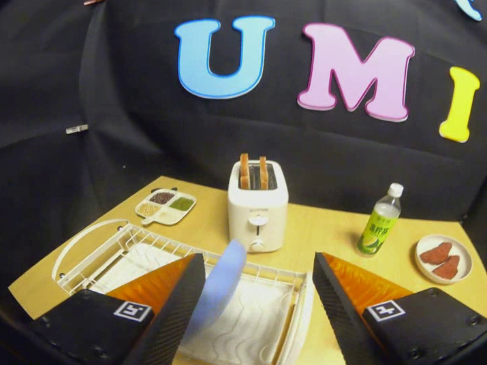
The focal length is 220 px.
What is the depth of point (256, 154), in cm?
69.0
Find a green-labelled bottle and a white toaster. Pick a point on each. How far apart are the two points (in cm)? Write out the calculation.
Green-labelled bottle: at (386, 210), depth ≈ 39.8 cm
White toaster: at (256, 205), depth ≈ 40.5 cm
Offset in the image plane ≈ 26.3 cm
Depth offset = 40.5 − 39.8 = 0.7 cm
Straight-line distance = √(offset in the image plane² + depth offset²) = √(26.3² + 0.7²) = 26.3 cm
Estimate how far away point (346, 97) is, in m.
0.57
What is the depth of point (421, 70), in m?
0.49
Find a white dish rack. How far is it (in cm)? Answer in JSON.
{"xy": [268, 290], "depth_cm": 36.2}
